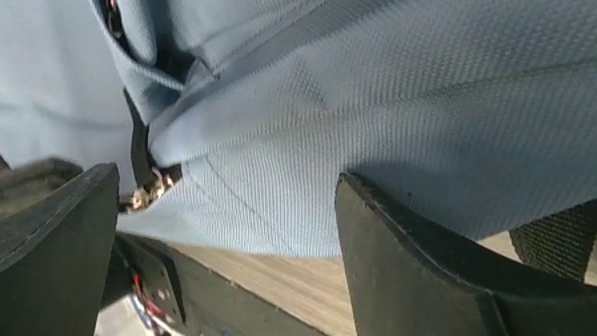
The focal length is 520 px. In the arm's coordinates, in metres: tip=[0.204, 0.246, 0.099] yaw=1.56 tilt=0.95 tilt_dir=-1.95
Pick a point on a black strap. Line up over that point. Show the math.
Black strap: pixel (555, 244)
Spot straight below the gripper: (273, 158)
Error right in the picture ≈ 0.067 m
Error up in the picture ≈ -0.011 m
Picture right, in the arm's axes = (cos(yaw), sin(yaw)) = (cos(1.56), sin(1.56)) = (0.011, 1.000)
Picture up, in the arm's axes = (-sin(yaw), cos(yaw)) = (-1.000, 0.011)
Move = error right × picture right + error up × picture up = 0.067 × (0.011, 1.000) + (-0.011) × (-1.000, 0.011) = (0.012, 0.067) m
Target = tip + move = (0.204, 0.246) + (0.012, 0.067) = (0.216, 0.313) m
Length of the move = √(0.012² + 0.067²) = 0.068 m
Lined up before the move (within 0.02 m)? 0.068 ≥ 0.02, so no
